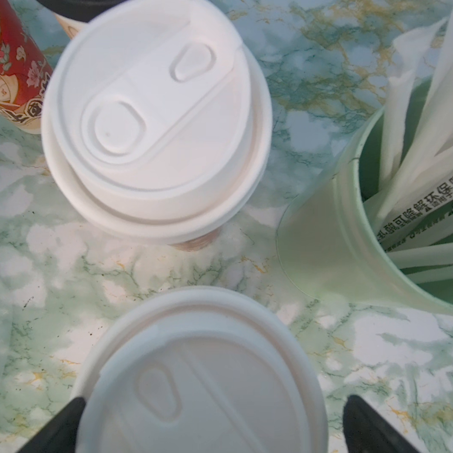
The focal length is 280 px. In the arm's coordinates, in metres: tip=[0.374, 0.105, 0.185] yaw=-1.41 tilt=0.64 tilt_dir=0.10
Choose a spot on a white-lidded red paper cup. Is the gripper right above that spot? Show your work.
White-lidded red paper cup: pixel (199, 446)
Spot straight below the gripper: (209, 413)
Offset right in the picture ≈ -0.004 m
Offset up in the picture ≈ -0.004 m
Picture right, in the arm's axes = (cos(yaw), sin(yaw)) = (cos(-1.41), sin(-1.41)) = (0.160, -0.987)
Picture up, in the arm's axes = (-sin(yaw), cos(yaw)) = (0.987, 0.160)
Move = offset right × picture right + offset up × picture up = -0.004 × (0.160, -0.987) + (-0.004) × (0.987, 0.160) = (-0.005, 0.003) m
New position = tip + move = (0.374, 0.105) + (-0.005, 0.003) = (0.369, 0.108) m
Distance to move = √((-0.005)² + 0.003²) = 0.006 m
Lined up (within 0.02 m)? 0.006 < 0.02, so yes
